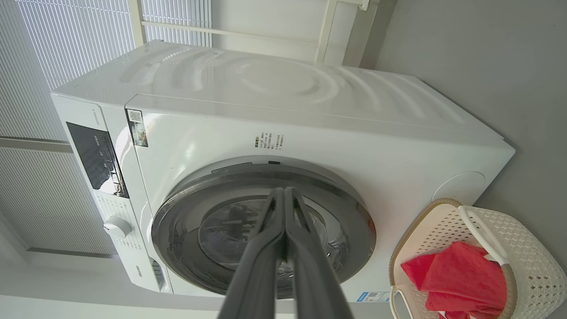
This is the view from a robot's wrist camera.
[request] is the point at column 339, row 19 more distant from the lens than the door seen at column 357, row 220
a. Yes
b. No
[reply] a. Yes
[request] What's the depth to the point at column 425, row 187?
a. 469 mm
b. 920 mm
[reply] a. 469 mm
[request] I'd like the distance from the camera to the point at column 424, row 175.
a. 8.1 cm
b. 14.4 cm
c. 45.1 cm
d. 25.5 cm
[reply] c. 45.1 cm
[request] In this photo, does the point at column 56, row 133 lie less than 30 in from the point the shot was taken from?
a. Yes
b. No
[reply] b. No
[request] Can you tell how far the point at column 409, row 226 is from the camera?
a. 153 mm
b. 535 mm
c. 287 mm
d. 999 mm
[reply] b. 535 mm
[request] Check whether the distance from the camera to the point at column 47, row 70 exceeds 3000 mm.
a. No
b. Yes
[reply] a. No
